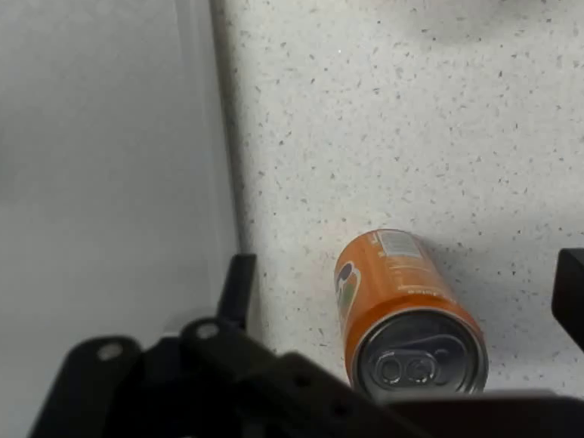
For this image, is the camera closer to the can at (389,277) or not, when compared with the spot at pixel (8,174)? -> yep
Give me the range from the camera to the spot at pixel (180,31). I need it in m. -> I'd say 0.280 m.
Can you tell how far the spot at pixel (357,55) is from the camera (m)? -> 0.285 m or so.
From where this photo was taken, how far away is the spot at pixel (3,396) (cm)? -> The depth is 33.8 cm.
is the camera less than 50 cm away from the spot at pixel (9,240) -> yep
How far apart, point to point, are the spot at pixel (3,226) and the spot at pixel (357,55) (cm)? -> ~21.4 cm
